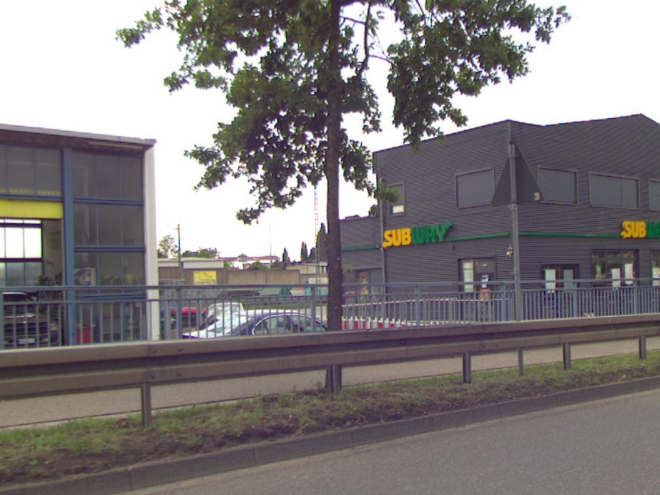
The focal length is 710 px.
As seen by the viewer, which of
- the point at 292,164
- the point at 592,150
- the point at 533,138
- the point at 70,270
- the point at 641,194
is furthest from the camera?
the point at 641,194

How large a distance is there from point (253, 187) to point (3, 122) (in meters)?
13.2

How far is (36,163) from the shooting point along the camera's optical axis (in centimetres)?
1967

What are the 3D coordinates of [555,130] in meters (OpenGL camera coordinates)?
(8.46, 4.19, -26.55)

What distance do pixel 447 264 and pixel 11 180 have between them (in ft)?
51.6

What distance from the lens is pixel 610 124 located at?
2905 cm

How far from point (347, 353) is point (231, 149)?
2835mm

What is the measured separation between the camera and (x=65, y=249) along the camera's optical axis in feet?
65.3

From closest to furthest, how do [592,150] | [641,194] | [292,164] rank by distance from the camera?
[292,164]
[592,150]
[641,194]

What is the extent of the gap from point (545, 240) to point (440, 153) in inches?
205

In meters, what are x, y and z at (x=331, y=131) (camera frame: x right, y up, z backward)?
(0.02, 1.39, -8.94)

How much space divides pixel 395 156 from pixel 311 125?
2145cm

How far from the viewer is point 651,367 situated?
9.47 meters

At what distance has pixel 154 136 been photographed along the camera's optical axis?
851 inches

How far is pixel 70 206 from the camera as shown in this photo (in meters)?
20.0

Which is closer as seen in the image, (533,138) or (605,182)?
(533,138)

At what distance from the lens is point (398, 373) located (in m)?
9.61

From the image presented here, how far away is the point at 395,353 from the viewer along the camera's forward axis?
23.3 ft

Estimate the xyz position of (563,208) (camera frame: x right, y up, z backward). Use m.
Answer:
(8.87, 1.42, -26.83)

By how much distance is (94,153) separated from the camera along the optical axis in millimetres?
20612

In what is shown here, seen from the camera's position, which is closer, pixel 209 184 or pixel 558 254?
pixel 209 184

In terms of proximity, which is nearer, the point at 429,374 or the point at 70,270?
the point at 429,374

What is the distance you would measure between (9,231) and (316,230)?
30743mm
